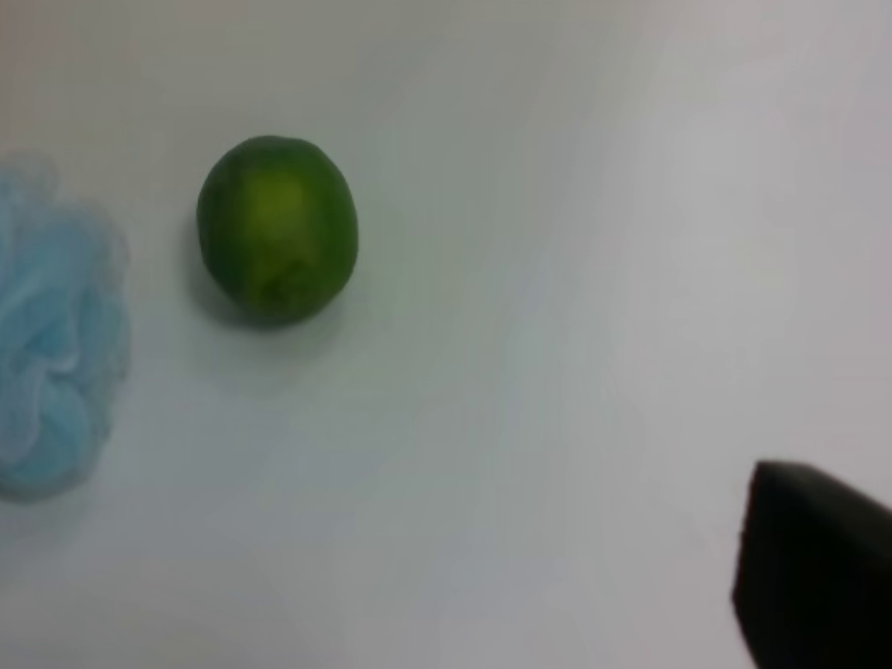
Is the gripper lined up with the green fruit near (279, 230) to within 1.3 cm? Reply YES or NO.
NO
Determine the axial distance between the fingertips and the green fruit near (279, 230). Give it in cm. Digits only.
18.4
